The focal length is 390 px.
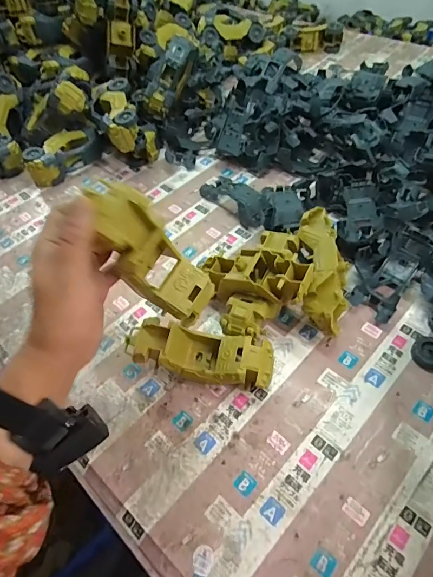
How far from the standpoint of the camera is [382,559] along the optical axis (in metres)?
0.355

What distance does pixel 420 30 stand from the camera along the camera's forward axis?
123.9 cm

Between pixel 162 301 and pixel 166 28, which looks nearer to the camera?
pixel 162 301

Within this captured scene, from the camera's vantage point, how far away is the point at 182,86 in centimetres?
79.8

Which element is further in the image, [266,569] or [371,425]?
[371,425]

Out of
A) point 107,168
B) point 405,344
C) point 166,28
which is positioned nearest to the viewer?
point 405,344

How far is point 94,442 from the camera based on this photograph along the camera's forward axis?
13.29 inches

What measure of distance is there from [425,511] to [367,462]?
6.3cm

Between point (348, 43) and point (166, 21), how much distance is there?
0.499m

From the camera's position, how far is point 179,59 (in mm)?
753

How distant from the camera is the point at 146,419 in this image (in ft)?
1.481

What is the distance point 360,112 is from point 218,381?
0.534m

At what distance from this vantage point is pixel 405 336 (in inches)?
19.23

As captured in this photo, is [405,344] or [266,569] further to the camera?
[405,344]

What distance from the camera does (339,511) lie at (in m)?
0.380

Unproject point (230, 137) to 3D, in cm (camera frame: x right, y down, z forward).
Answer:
(2.7, -29.6, 76.1)

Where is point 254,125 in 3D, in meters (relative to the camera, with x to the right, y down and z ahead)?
(0.071, -0.304, 0.725)

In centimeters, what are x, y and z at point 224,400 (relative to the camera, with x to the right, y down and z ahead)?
(1.0, 13.2, 45.7)

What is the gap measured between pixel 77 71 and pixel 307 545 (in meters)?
0.896

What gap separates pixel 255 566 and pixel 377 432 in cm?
18.3

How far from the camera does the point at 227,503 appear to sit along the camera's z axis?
0.392 meters

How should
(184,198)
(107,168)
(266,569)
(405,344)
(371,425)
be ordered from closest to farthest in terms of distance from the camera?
(266,569) < (371,425) < (405,344) < (184,198) < (107,168)

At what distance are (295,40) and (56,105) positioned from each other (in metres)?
0.662
